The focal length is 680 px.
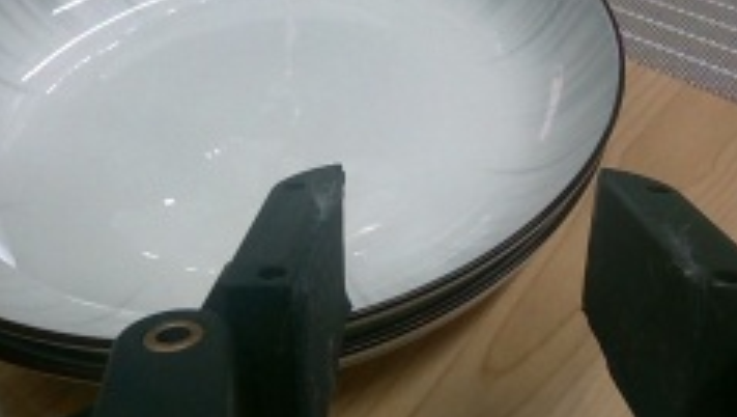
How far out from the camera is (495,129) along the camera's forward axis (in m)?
0.174

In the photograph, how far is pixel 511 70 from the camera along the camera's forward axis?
0.187m

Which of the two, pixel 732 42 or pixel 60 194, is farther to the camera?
pixel 732 42

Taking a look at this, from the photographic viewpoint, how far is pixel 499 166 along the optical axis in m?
0.163

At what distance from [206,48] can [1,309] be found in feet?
0.370

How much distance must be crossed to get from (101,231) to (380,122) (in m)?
0.076

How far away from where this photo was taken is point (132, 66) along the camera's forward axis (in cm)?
20.6

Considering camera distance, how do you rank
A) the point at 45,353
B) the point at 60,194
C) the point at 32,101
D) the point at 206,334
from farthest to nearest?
the point at 32,101 > the point at 60,194 > the point at 45,353 > the point at 206,334

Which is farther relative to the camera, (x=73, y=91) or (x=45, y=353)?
(x=73, y=91)

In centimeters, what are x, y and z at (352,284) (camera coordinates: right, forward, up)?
(-0.3, 14.4, -1.6)

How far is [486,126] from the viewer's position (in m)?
0.176

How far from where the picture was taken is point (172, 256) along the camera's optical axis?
0.156 m

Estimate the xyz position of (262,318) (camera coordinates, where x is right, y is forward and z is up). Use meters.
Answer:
(-0.011, 0.074, -0.012)

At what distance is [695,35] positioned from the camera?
0.222m

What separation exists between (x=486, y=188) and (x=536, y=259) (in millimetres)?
22

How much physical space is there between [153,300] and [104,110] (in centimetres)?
7.3

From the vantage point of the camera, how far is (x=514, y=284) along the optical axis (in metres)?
0.159

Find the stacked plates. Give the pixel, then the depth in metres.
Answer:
[219, 91], 0.198 metres
